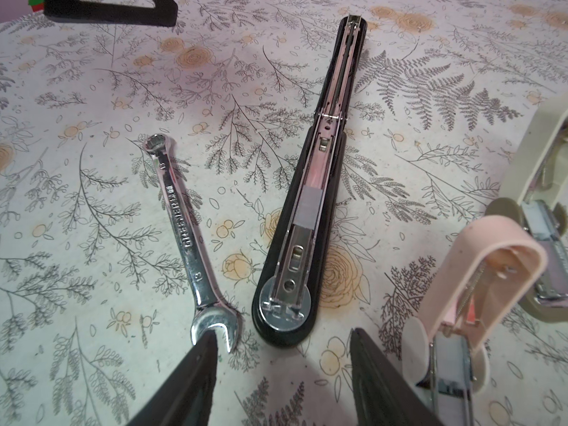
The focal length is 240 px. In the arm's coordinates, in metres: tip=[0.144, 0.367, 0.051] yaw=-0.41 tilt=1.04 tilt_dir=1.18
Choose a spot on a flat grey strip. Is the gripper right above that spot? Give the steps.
Flat grey strip: pixel (308, 206)
Spot straight below the gripper: (283, 350)
Gap right in the image ≈ 0.015 m
Gap up in the image ≈ 0.065 m
Image right, in the arm's axes = (cos(yaw), sin(yaw)) = (cos(-0.41), sin(-0.41)) = (0.917, -0.399)
Image up, in the arm's axes = (-sin(yaw), cos(yaw)) = (0.399, 0.917)
Move = gap right · image right + gap up · image up = 0.015 · (0.917, -0.399) + 0.065 · (0.399, 0.917) = (0.040, 0.054) m
Target = tip + move = (0.144, 0.367) + (0.040, 0.054) = (0.184, 0.421) m
Distance to move = √(0.040² + 0.054²) = 0.067 m
Lined up (within 0.02 m)? 0.067 ≥ 0.02, so no
